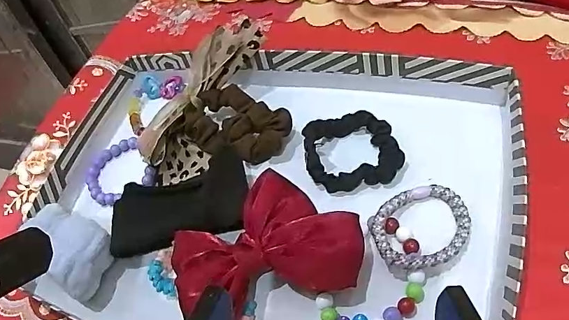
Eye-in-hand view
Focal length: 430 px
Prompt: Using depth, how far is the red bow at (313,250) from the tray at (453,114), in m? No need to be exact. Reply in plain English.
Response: Measured point to point, the red bow at (313,250) and the tray at (453,114) are 0.15 m apart.

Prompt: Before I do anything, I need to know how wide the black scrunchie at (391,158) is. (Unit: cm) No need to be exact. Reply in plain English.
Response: The width across the black scrunchie at (391,158) works out to 6 cm.

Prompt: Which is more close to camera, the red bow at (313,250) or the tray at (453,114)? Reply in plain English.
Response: Between the red bow at (313,250) and the tray at (453,114), the one closer to the camera is the red bow.

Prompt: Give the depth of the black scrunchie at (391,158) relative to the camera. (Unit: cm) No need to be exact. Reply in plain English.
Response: Seen from the camera, the black scrunchie at (391,158) lies at a depth of 27 cm.

